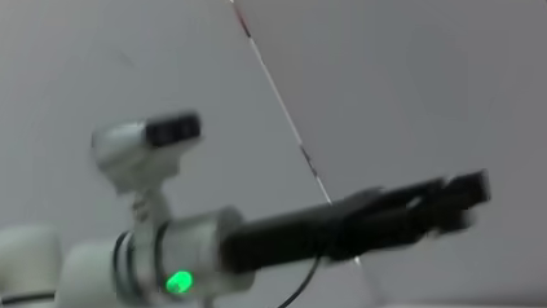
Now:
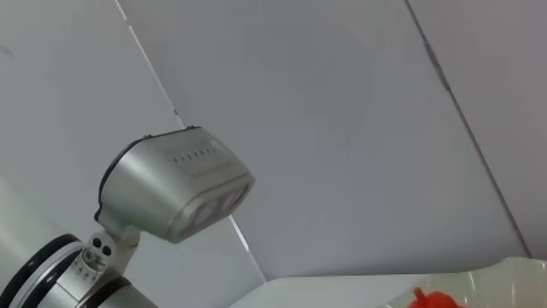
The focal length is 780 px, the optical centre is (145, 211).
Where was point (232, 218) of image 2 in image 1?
hidden
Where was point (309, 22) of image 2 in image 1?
[446, 35]
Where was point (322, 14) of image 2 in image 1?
[461, 28]
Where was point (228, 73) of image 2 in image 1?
[352, 86]
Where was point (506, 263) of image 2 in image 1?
out of view
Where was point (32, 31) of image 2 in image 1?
[151, 40]
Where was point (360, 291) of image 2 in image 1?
out of view
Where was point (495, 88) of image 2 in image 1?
out of view
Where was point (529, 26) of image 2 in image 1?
out of view
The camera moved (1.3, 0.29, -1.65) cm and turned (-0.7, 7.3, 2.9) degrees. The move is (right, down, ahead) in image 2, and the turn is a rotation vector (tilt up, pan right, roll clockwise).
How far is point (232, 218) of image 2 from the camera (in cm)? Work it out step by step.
In image 1: hidden, so can't triangulate
Depth ≈ 104.4 cm
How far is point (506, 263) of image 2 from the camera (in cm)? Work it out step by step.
In image 1: out of view, so can't triangulate
Depth ≈ 55.7 cm
